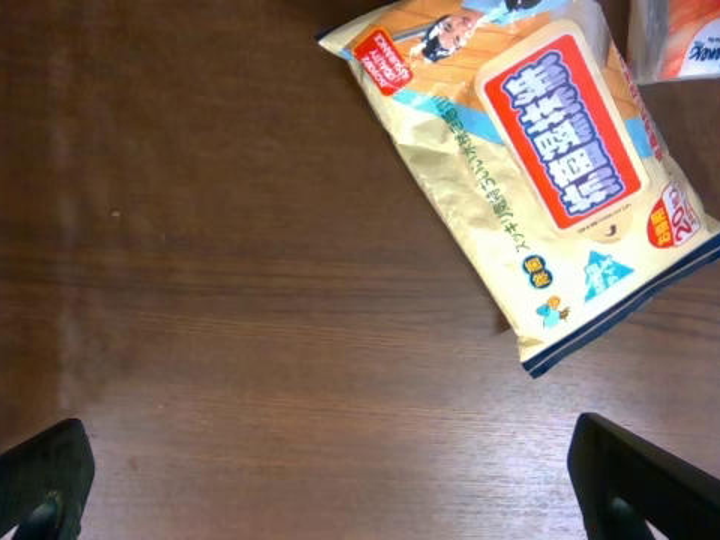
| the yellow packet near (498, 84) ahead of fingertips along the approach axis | 179 millimetres. |
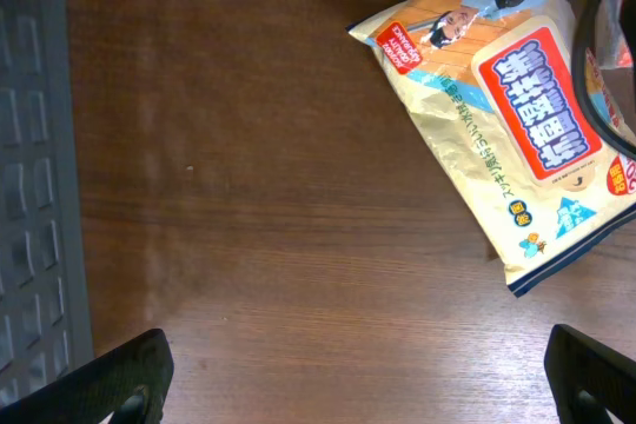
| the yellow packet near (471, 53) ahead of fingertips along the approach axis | 179 millimetres. |
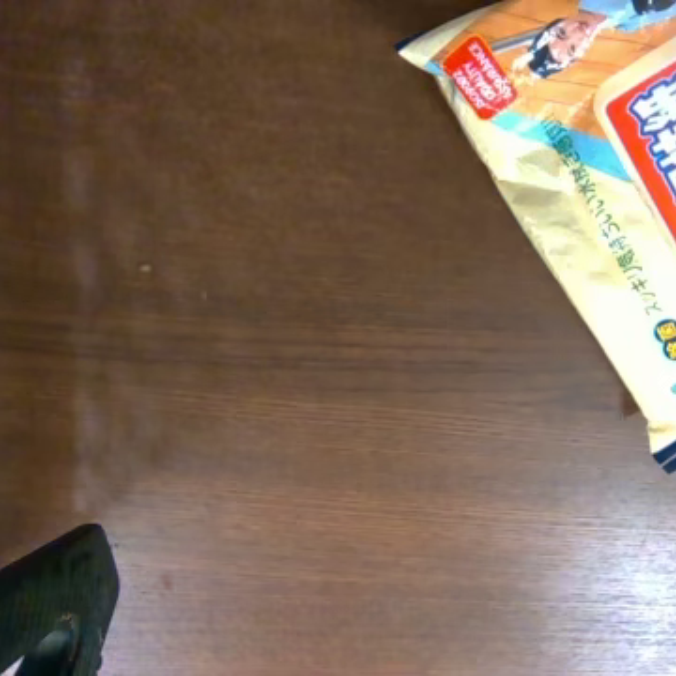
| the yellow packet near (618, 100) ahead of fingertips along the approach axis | 179 millimetres. |
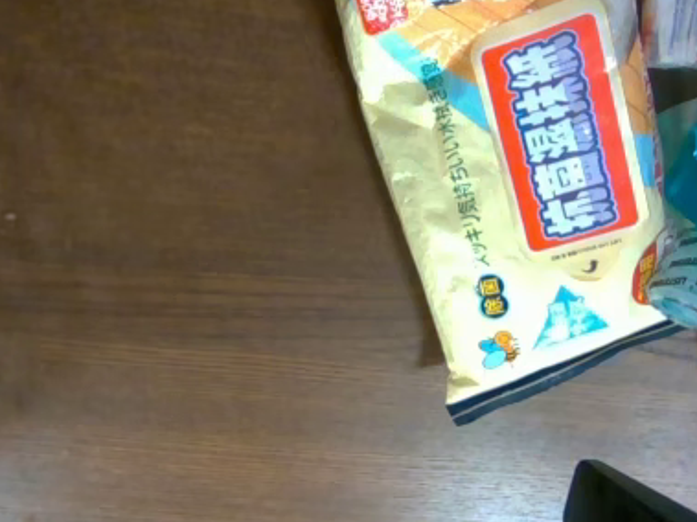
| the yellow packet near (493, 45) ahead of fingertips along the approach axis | 182 millimetres. |
